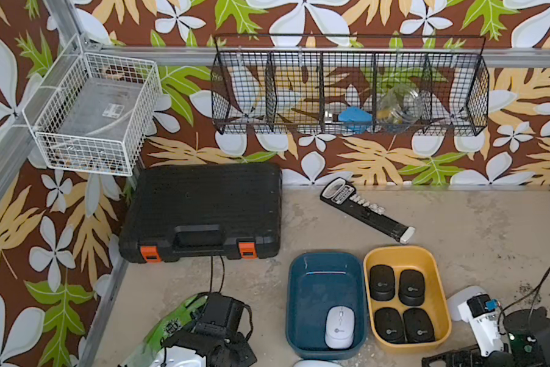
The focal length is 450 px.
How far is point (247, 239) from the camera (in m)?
1.036
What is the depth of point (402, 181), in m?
1.256
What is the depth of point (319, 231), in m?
1.140
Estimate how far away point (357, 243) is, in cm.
112.0
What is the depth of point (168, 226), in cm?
103.2
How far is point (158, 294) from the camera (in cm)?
102.8
